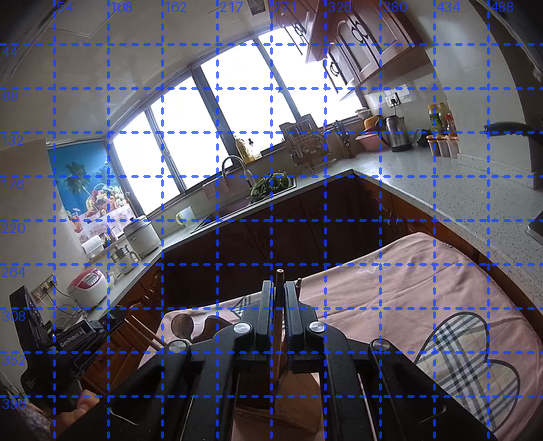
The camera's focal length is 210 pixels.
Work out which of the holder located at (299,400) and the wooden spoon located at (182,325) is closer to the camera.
The holder
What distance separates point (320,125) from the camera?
141 cm
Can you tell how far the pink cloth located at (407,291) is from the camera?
31 cm
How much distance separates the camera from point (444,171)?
54 cm
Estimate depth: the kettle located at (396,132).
99 cm
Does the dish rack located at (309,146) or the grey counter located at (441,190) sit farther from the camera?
The dish rack
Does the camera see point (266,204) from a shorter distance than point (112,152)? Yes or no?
Yes
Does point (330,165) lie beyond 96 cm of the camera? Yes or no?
Yes
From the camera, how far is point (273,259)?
137 cm
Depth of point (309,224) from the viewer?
125 cm
